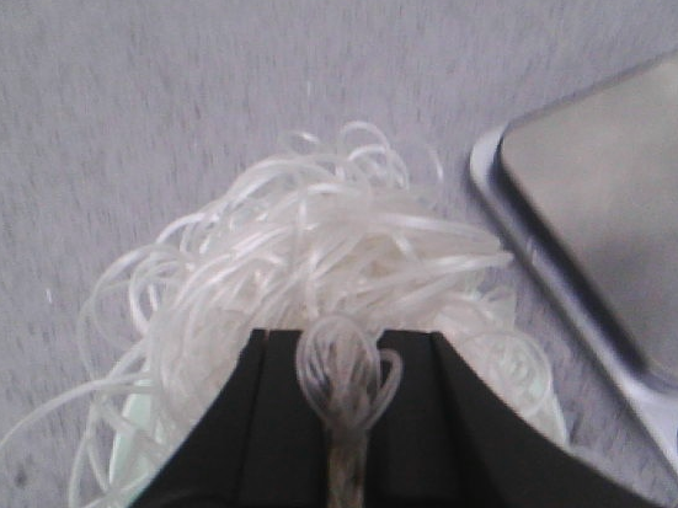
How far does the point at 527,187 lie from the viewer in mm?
283

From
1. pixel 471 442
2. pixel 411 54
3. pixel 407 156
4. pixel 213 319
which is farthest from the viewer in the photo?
pixel 411 54

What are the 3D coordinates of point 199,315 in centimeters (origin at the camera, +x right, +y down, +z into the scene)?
(-3.4, 1.5, 15.0)

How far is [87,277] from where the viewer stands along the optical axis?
30.4 cm

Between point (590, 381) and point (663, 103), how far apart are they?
148mm

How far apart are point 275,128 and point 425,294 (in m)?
0.235

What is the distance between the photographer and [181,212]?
32.2cm

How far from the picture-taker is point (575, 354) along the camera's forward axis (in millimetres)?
284

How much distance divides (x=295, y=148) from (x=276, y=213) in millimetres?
202

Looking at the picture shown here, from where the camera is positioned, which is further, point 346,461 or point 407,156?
point 407,156

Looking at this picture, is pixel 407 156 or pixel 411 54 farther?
pixel 411 54

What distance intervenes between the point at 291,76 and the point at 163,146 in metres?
0.088

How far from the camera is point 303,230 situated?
14.1 centimetres

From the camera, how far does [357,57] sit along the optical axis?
372 millimetres

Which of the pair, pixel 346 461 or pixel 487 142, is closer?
pixel 346 461

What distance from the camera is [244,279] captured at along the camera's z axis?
14.3 cm

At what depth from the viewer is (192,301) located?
0.494ft

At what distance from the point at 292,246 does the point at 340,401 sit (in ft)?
0.168

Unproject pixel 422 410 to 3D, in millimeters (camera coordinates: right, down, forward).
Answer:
(13, 24, 94)

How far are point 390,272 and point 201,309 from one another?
0.048 meters

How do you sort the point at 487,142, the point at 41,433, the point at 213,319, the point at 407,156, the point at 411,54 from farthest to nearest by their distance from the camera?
1. the point at 411,54
2. the point at 407,156
3. the point at 487,142
4. the point at 41,433
5. the point at 213,319

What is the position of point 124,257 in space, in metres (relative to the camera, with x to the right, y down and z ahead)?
(-0.107, 0.002, 0.305)

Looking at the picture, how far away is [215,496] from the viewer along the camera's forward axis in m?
0.071
